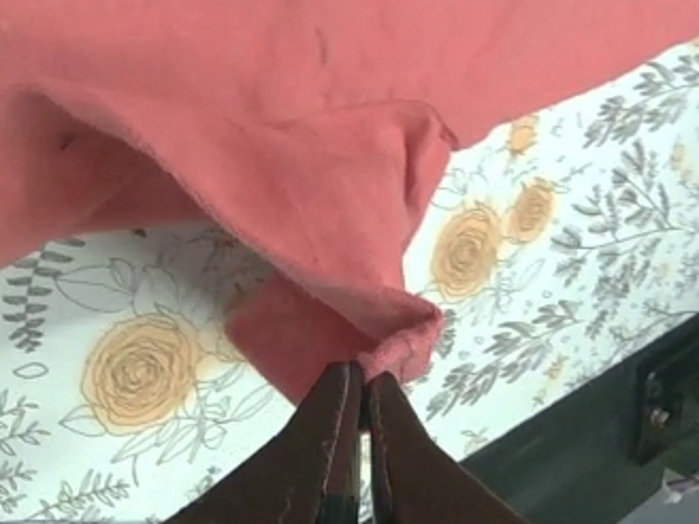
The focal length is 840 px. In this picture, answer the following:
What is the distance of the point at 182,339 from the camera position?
268mm

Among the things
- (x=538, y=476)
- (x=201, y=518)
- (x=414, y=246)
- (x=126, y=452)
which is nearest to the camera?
(x=201, y=518)

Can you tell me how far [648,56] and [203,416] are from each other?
25.8 cm

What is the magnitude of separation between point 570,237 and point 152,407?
21.8cm

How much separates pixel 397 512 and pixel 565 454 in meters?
0.405

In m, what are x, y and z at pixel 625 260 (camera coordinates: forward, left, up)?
(0.436, -0.145, 0.000)

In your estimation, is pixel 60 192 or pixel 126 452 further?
pixel 126 452

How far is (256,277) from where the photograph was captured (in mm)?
280

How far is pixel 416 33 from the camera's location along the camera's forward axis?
0.291m

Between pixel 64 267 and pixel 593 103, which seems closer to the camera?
pixel 64 267

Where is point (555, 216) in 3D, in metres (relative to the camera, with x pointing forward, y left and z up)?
(0.382, -0.094, 0.021)

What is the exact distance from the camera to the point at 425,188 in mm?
306

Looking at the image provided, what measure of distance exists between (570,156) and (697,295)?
186 mm

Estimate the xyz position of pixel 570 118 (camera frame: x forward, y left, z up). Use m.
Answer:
(0.366, -0.097, 0.063)

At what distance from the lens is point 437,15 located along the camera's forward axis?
0.295 meters

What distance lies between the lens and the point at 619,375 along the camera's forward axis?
0.471 m

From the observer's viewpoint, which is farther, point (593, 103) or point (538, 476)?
point (538, 476)

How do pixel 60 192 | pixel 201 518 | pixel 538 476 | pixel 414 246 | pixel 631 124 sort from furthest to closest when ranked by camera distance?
pixel 538 476 > pixel 631 124 > pixel 414 246 > pixel 60 192 > pixel 201 518

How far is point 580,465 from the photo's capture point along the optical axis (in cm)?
47.5

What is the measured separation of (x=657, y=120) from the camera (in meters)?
0.414

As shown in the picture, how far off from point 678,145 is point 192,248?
0.939 ft

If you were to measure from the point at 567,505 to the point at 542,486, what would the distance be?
3.9 cm

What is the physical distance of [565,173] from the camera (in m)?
0.376
